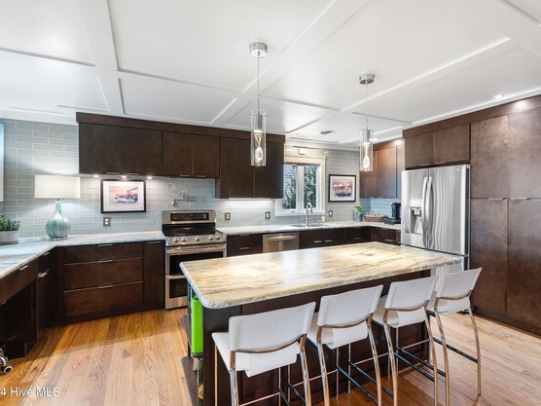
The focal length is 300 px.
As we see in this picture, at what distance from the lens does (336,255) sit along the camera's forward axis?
246 cm

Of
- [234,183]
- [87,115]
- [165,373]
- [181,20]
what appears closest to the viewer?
[181,20]

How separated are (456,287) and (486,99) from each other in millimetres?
2162

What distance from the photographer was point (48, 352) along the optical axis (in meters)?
2.75

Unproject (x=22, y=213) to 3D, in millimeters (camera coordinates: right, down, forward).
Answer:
(-2948, 129, 3655)

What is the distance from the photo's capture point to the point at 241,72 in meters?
2.41

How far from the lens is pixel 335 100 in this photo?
3.08 metres

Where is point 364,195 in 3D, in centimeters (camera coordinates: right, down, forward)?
(182, -15, 566)

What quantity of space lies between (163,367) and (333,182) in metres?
4.12

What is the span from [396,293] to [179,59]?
7.26 ft

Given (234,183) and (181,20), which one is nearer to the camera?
(181,20)

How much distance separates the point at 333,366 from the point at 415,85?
242cm

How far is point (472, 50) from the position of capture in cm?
198

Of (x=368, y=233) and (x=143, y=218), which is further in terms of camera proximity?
(x=368, y=233)

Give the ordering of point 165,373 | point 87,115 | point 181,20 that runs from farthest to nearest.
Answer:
1. point 87,115
2. point 165,373
3. point 181,20

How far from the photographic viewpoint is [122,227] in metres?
4.11

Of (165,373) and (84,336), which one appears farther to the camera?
(84,336)

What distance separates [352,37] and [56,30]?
182 centimetres

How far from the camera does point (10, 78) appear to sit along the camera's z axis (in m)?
2.63

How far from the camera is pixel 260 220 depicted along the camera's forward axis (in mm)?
4960

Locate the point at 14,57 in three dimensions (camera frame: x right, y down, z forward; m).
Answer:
(-1.87, -1.06, 2.24)

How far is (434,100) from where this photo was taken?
3.04m

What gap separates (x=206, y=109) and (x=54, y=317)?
2825 millimetres
